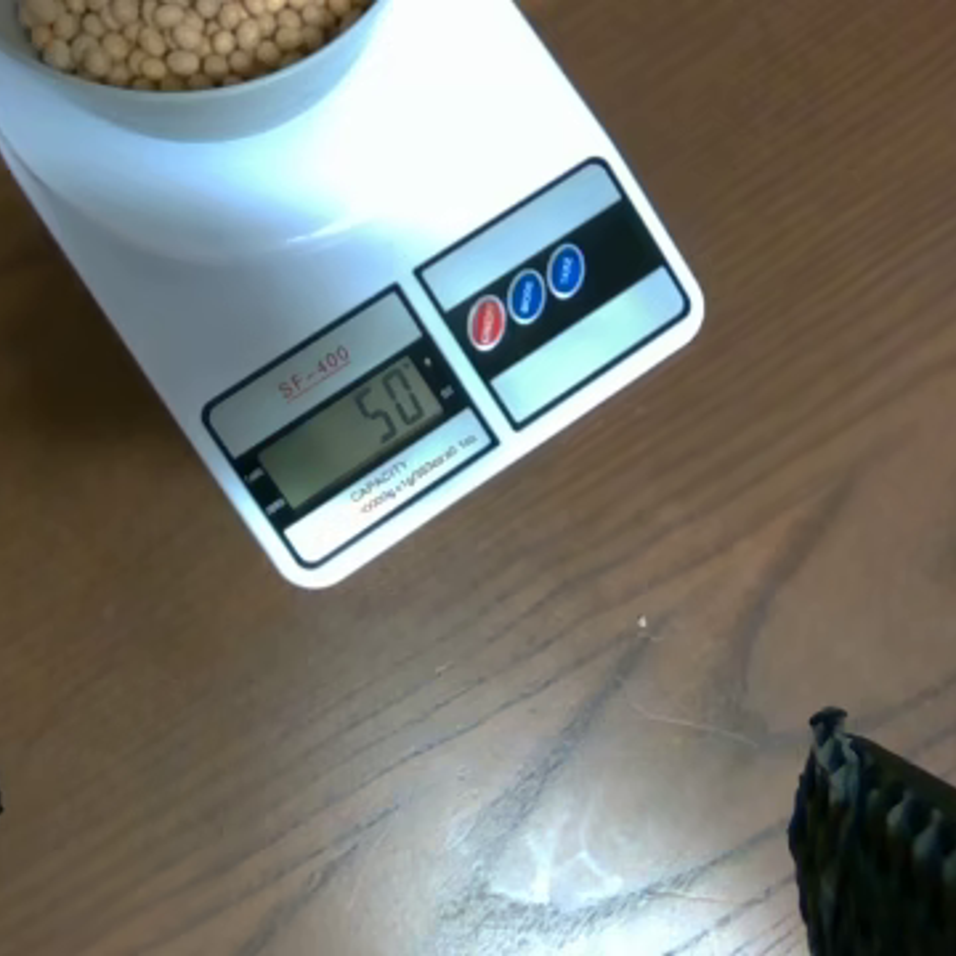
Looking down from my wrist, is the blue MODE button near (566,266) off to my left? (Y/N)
N
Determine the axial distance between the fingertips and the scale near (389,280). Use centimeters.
About 17.7cm, forward only.
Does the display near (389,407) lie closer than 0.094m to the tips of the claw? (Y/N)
N
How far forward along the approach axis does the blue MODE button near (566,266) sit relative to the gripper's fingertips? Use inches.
Roughly 7.3in.
